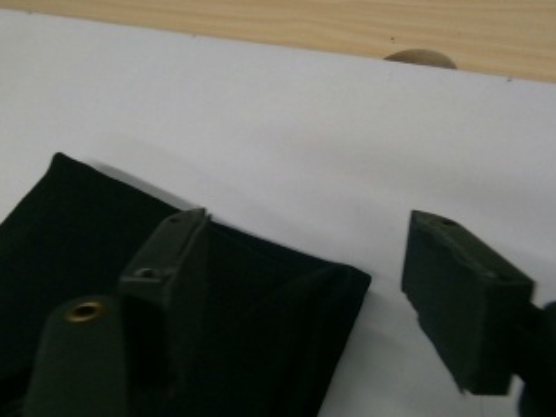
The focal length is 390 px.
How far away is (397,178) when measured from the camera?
17.7 cm

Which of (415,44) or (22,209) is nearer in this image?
(22,209)

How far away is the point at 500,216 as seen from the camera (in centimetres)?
15.7

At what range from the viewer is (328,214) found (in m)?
0.176

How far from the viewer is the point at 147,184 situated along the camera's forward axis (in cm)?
21.2

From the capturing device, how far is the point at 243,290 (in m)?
0.156

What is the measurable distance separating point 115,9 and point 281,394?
379 mm

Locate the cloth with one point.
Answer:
(109, 290)

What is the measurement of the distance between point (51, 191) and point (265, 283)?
5.64 inches

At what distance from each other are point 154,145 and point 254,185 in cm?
7.2

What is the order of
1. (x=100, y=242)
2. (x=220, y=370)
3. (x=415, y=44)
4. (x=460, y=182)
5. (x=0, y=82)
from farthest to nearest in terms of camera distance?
1. (x=0, y=82)
2. (x=415, y=44)
3. (x=100, y=242)
4. (x=460, y=182)
5. (x=220, y=370)

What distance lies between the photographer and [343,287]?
147 mm

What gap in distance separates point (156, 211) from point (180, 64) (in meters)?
0.119

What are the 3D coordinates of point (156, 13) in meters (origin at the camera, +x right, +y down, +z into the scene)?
(-0.108, -0.174, 0.346)

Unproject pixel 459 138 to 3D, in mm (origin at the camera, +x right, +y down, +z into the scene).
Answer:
(82, -32, 180)

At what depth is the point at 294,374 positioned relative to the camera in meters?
0.135

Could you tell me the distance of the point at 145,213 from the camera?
0.194 metres
